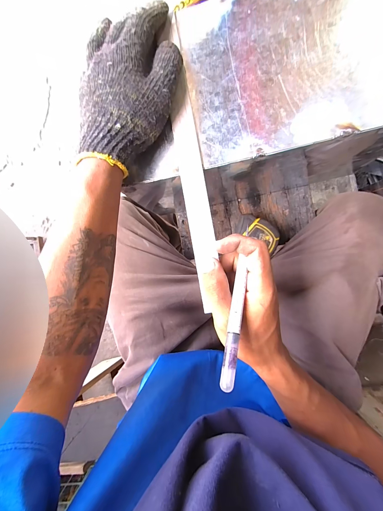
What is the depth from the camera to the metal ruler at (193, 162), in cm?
24.8
